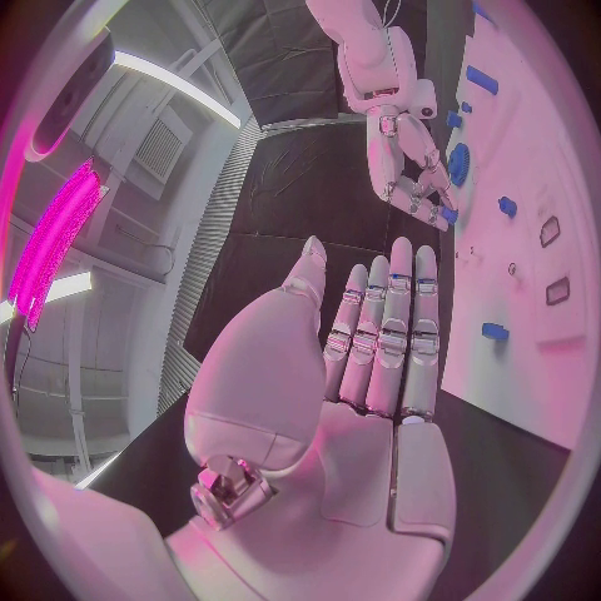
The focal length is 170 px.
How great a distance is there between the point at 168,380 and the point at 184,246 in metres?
1.033

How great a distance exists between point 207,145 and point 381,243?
2.060m

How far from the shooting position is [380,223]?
2.413 feet

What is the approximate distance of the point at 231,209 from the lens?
3.946ft

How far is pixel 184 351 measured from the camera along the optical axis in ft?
3.796

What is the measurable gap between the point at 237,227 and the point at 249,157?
61.5 centimetres

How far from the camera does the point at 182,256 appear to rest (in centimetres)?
136.1

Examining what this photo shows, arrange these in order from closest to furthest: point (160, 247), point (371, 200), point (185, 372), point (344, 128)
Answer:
point (371, 200), point (344, 128), point (185, 372), point (160, 247)

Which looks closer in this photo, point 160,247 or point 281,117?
point 281,117

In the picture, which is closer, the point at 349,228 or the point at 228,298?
the point at 349,228

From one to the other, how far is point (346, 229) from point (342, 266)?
6.11 inches

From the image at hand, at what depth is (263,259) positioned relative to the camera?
3.163ft

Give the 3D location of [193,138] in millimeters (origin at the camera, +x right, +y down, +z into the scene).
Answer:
(-1352, -1613, 1431)

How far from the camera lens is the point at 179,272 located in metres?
1.343

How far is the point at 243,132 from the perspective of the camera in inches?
56.51

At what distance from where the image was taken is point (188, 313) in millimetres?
1205

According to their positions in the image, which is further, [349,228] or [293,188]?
[293,188]

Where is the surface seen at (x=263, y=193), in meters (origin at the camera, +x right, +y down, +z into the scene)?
(-0.281, -0.609, 1.062)

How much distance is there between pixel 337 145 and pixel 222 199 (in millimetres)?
1012

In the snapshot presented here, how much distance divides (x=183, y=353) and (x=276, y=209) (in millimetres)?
1154

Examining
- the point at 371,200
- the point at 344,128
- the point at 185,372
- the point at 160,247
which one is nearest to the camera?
the point at 371,200

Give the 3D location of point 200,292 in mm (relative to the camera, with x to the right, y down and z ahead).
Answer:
(-805, -68, 1177)

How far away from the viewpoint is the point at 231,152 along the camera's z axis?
56.26 inches
